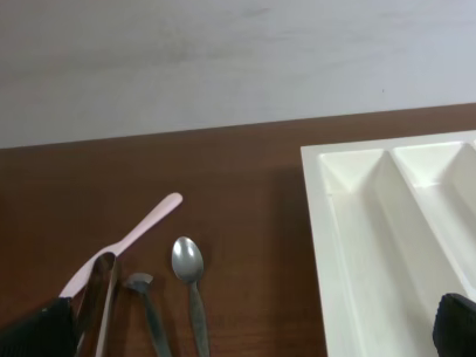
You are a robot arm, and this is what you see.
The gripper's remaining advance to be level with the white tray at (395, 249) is 0.211m.
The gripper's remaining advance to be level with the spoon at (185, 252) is 0.200m.
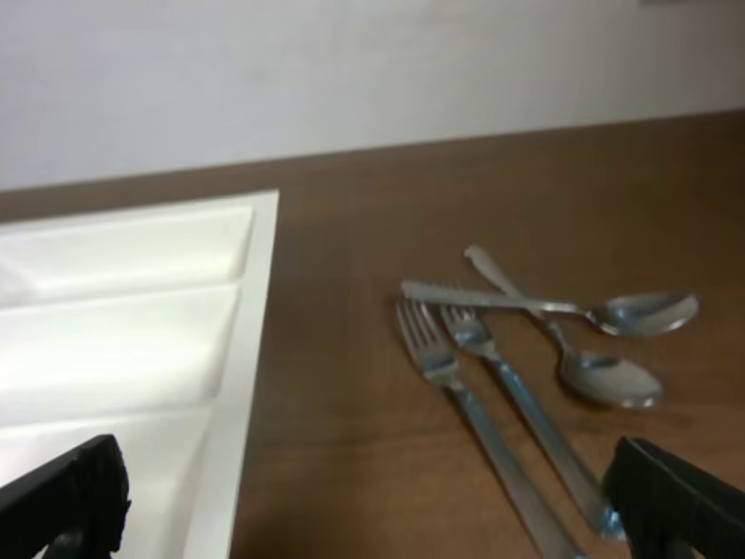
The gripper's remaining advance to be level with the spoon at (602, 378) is 0.163m.
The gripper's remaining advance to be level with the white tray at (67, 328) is 0.220m.
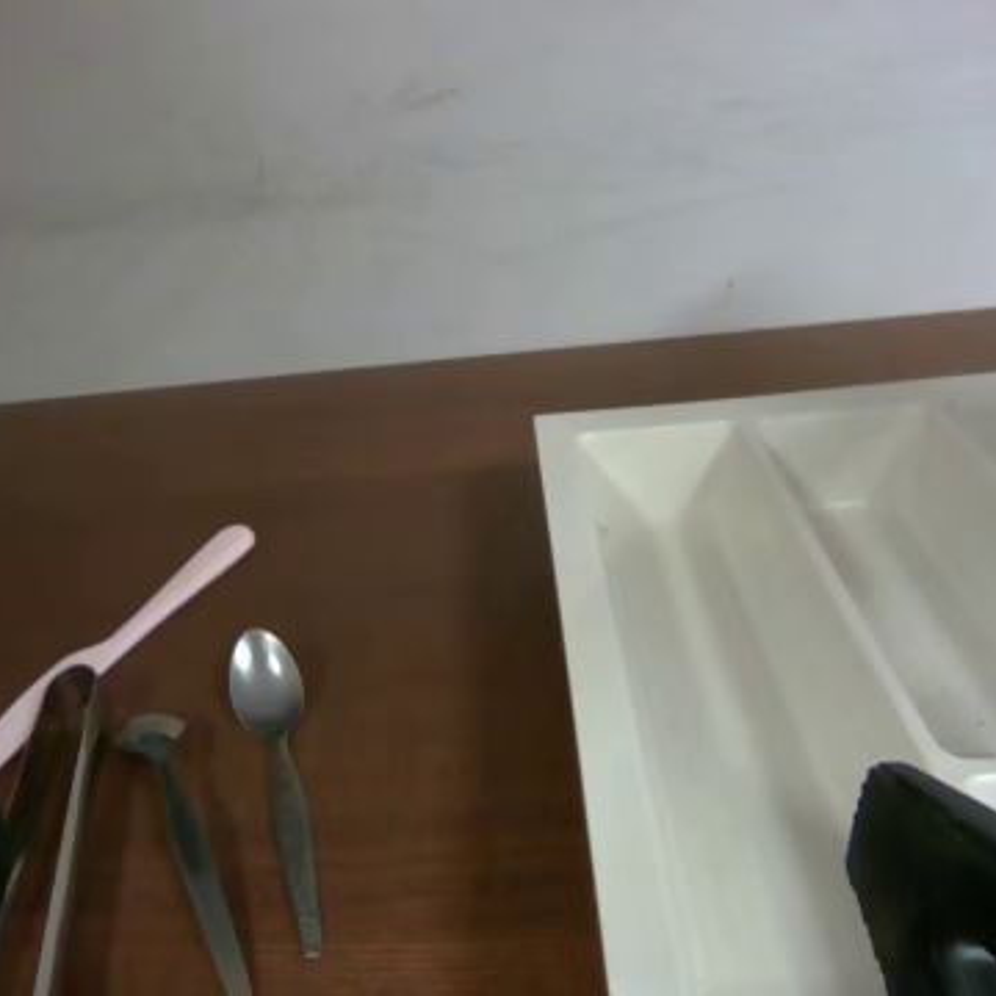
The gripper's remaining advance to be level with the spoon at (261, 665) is 0.200m.
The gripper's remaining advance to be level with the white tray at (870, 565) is 0.260m.
